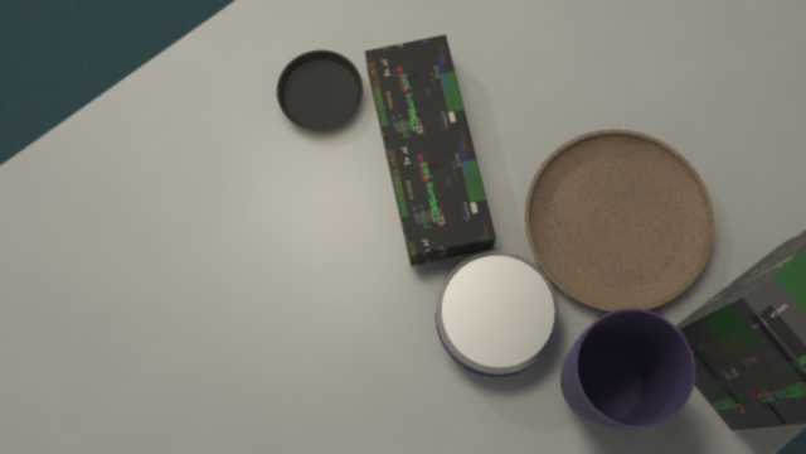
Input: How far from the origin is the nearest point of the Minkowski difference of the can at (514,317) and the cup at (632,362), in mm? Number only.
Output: 13
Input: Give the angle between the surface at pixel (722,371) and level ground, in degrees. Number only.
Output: 90
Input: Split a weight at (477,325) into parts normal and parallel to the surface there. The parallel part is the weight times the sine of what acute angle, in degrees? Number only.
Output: 0
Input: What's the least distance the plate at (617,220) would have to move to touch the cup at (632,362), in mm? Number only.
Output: 18
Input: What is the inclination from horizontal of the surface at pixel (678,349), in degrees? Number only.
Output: 88
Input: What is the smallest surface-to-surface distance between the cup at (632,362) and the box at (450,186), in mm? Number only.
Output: 89
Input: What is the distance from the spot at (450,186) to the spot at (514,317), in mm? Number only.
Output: 103
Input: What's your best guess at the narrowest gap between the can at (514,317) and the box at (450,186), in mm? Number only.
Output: 7
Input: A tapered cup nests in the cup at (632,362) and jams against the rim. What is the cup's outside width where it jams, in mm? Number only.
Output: 69
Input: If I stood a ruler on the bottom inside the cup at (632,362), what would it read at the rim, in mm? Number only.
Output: 101
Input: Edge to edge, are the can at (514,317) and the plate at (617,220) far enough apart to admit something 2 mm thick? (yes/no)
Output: Yes.
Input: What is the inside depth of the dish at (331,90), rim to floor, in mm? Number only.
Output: 8
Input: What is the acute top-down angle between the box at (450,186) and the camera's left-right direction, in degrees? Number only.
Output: 78
